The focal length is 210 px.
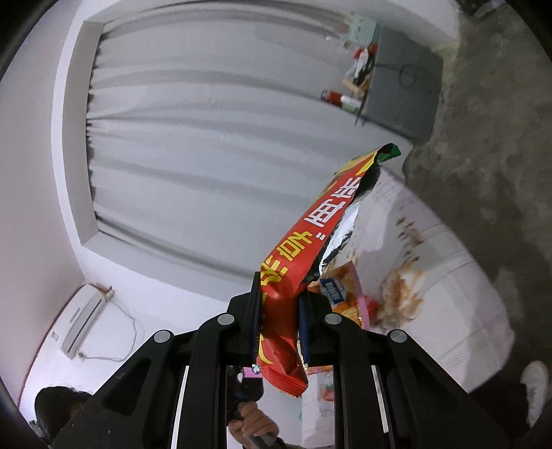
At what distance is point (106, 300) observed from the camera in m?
1.70

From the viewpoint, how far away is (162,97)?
985 mm

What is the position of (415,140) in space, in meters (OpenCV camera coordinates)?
(0.709, -0.468, 0.902)

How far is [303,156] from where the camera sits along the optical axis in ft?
3.63

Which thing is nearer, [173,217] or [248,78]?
[248,78]

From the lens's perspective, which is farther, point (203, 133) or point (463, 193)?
point (203, 133)

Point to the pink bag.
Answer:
(345, 293)

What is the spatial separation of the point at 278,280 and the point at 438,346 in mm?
236

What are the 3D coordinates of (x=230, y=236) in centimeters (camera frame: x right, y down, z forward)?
(-35.0, 5.6, 140.6)

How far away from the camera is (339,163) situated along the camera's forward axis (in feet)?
3.61

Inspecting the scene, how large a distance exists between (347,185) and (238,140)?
1.10 metres

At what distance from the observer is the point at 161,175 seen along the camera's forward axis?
4.041 ft

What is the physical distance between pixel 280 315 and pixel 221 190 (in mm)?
1251

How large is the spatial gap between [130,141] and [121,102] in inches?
12.75

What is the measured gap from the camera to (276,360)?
0.09 meters

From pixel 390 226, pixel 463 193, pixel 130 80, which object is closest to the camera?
pixel 390 226

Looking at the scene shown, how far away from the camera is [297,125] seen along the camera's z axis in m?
1.03

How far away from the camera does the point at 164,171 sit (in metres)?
1.22
